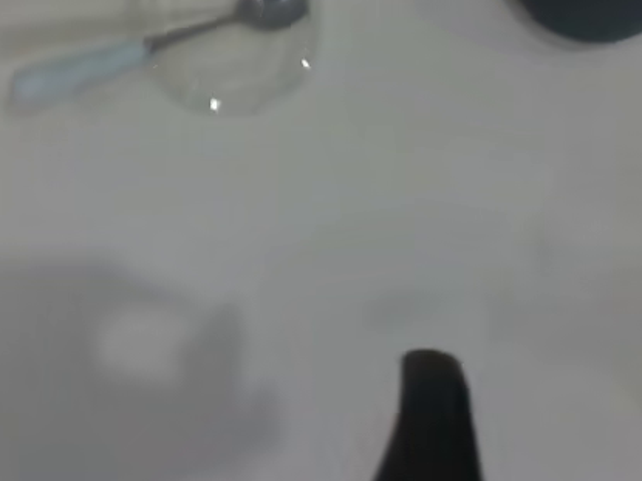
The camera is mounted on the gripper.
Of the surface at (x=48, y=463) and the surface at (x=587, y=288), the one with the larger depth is the surface at (x=587, y=288).
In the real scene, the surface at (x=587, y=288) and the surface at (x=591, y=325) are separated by 1.9 centimetres, point to point.
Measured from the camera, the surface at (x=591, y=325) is 48.6 centimetres away.
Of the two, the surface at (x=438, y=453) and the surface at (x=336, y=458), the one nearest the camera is the surface at (x=438, y=453).
